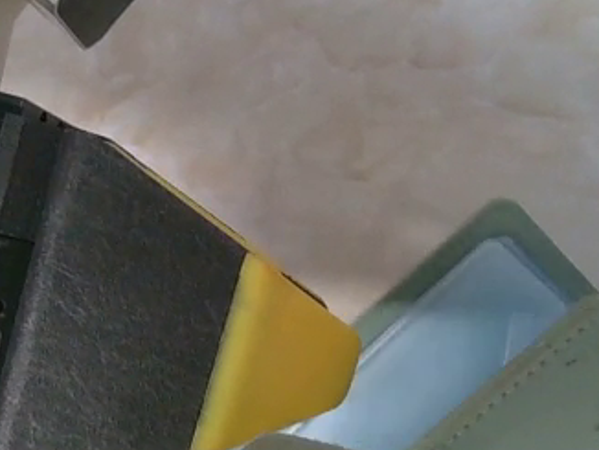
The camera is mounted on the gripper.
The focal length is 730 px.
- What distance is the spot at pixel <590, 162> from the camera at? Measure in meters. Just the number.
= 0.22
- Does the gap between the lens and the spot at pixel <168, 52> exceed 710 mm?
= No.
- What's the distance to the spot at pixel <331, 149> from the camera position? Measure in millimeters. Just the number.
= 267
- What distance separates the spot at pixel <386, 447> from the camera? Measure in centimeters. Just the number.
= 22
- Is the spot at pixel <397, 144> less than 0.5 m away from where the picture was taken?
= Yes.
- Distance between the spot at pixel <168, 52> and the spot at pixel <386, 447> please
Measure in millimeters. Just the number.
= 199
